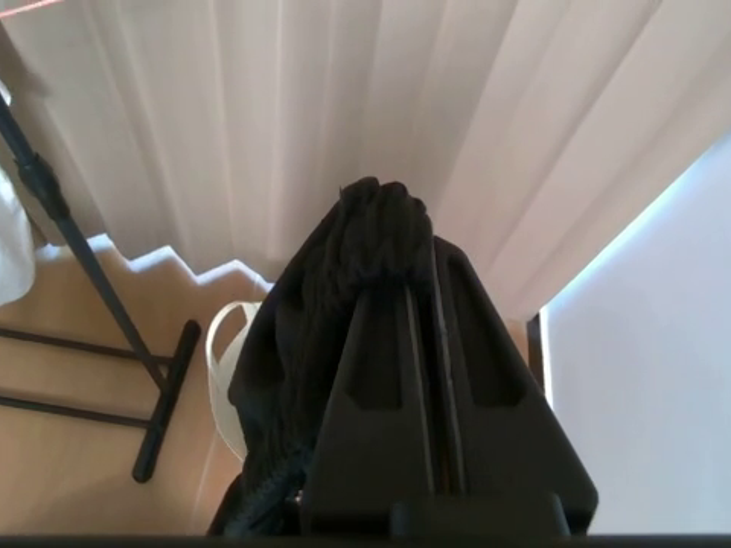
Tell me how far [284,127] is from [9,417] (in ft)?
3.144

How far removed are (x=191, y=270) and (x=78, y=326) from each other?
0.324 m

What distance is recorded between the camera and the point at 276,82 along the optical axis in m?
0.875

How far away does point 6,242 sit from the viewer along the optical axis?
0.908 meters

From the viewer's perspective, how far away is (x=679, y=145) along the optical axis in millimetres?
858

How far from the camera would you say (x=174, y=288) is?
1423 mm

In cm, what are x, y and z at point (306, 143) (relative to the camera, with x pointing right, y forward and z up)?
(-11.7, 101.1, 26.5)

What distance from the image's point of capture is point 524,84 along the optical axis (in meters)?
0.811

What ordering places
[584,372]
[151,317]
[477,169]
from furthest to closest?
[151,317] > [584,372] > [477,169]

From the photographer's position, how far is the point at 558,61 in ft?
2.518

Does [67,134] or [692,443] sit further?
[67,134]

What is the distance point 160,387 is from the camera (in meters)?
1.204

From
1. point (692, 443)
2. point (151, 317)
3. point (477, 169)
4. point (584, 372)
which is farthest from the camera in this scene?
point (151, 317)

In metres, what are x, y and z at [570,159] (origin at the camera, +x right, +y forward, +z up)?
(0.393, 0.928, 0.219)

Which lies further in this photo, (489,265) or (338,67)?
(489,265)

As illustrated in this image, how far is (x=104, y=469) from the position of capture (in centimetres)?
115.6

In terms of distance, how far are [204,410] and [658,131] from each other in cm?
117.2

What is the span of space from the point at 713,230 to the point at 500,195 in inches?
15.47

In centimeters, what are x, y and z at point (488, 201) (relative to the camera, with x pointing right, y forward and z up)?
(27.0, 107.1, 15.8)

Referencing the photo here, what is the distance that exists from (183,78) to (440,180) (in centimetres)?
53.8

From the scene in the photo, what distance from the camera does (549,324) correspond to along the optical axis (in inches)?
55.26

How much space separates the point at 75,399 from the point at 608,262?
133.6 cm
